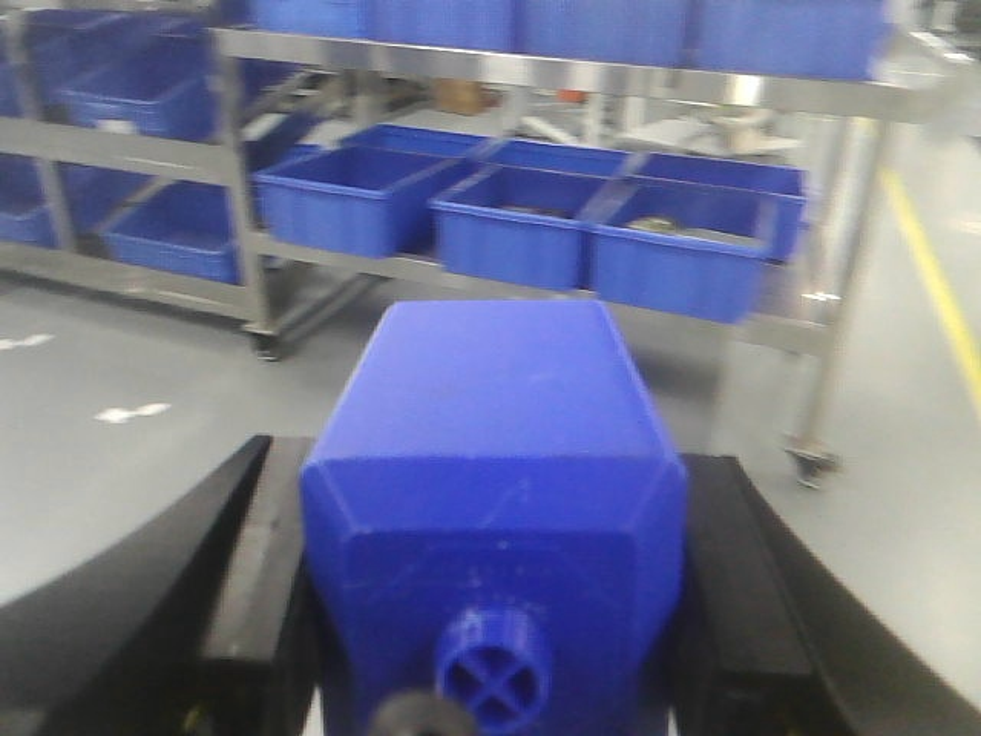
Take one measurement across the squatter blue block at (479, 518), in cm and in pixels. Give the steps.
Actual size ~ 4.3 cm
Endpoints: (304, 518), (684, 518)
Size in pixels = 684 - 304 = 380 px
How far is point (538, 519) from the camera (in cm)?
8.1
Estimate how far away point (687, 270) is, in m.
1.504
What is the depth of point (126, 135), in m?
2.016
